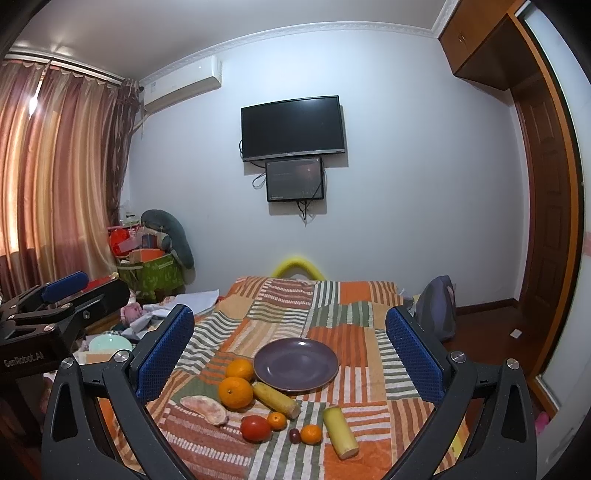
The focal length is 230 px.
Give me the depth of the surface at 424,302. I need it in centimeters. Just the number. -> 136.2
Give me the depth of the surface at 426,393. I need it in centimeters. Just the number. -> 6.5
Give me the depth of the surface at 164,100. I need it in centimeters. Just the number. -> 159.1
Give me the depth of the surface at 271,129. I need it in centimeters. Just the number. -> 146.9
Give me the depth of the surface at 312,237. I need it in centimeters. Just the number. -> 162.4
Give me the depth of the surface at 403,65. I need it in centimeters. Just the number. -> 122.1
